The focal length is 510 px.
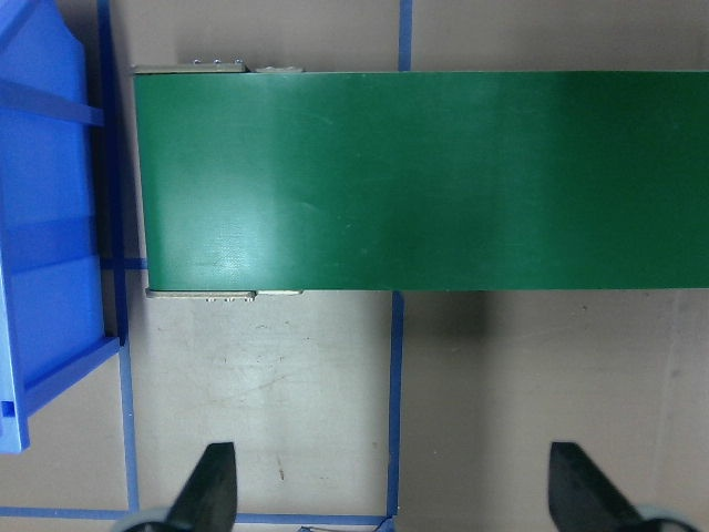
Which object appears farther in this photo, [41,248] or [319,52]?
[319,52]

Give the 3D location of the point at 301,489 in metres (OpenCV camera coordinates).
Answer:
(-0.051, 0.203, 0.471)

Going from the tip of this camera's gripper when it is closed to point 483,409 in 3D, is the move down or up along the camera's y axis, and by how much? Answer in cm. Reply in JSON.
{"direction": "down", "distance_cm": 6.8}

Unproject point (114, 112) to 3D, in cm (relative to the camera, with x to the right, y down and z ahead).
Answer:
(-19.8, -12.7, 41.8)

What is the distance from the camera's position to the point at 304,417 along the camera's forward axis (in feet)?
1.51

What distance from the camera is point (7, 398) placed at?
0.31 meters

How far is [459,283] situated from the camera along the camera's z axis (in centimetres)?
36.6

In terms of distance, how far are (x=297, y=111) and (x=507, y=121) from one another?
14.3 cm

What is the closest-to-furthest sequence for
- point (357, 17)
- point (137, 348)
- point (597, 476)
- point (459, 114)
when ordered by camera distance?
point (597, 476) → point (459, 114) → point (357, 17) → point (137, 348)

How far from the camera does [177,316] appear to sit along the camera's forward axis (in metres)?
0.45

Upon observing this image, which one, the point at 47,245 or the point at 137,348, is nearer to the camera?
the point at 47,245

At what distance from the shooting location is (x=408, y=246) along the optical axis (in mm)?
363

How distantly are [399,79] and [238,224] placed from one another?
0.15 metres

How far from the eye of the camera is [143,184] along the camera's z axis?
0.36 meters

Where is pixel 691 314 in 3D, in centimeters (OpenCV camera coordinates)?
(28.9, 4.0, 44.2)

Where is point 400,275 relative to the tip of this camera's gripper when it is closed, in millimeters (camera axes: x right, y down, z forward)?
(18, -52, 206)

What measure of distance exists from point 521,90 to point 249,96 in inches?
7.21

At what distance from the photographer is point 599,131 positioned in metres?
0.35

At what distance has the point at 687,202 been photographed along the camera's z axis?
355 millimetres

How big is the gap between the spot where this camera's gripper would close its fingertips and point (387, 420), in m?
0.31

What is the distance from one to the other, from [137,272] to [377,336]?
0.21 m

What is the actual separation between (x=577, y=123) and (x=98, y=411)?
458mm

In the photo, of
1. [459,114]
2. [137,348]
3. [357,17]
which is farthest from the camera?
[137,348]

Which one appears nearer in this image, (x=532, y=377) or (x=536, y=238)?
(x=536, y=238)

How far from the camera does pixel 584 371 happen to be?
45.1 centimetres

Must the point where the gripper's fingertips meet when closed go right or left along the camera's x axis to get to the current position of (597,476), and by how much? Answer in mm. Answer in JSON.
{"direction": "right", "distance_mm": 46}

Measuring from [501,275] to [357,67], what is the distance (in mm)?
201
